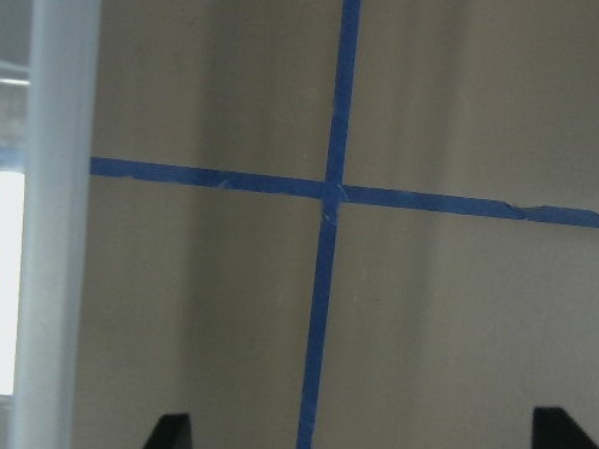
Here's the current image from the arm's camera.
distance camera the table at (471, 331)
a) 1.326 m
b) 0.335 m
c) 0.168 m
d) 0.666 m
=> b)
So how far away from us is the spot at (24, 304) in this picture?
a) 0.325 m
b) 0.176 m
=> a)
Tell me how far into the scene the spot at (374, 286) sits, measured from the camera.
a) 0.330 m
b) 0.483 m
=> a)
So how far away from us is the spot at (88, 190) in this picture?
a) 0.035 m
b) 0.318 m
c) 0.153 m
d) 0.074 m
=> b)
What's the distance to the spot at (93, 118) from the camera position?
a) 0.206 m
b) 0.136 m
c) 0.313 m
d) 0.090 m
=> c)
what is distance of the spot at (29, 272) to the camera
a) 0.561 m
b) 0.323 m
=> b)
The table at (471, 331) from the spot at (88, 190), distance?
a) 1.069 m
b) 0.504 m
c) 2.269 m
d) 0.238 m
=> d)
